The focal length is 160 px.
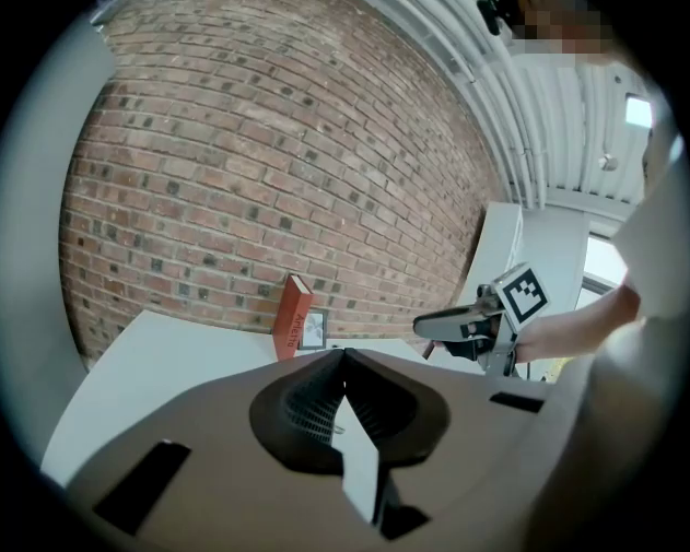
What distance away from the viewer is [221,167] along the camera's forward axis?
0.358 metres

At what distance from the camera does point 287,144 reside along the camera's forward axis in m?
0.419

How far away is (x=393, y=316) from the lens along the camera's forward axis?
0.910 metres

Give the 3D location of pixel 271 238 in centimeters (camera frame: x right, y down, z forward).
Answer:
(-23.5, -11.9, 49.7)

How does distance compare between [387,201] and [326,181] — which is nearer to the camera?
[326,181]

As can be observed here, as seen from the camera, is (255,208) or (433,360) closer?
(255,208)

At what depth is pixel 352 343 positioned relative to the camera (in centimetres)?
74.1

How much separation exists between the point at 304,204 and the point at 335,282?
31.5cm

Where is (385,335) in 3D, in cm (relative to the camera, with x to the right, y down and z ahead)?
(24.0, 35.1, 93.6)

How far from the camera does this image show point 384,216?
0.673 m

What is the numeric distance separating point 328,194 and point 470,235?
4.021 ft

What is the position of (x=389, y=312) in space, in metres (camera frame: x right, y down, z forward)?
(0.247, 0.200, 0.884)

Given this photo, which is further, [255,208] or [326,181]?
[326,181]

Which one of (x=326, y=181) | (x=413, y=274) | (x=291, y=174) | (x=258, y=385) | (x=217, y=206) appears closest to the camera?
(x=258, y=385)

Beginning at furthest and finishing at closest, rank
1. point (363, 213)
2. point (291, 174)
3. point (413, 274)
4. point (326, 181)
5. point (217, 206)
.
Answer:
1. point (413, 274)
2. point (363, 213)
3. point (326, 181)
4. point (291, 174)
5. point (217, 206)

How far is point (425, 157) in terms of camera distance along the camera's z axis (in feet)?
2.240

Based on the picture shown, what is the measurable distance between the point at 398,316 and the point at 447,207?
28.84 inches

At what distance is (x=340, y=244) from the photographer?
0.619 meters

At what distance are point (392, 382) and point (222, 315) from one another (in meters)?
0.616

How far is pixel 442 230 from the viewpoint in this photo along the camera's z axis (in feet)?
2.963

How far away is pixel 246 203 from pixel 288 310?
0.347 metres

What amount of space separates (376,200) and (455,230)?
715 mm

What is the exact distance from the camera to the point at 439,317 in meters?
0.226
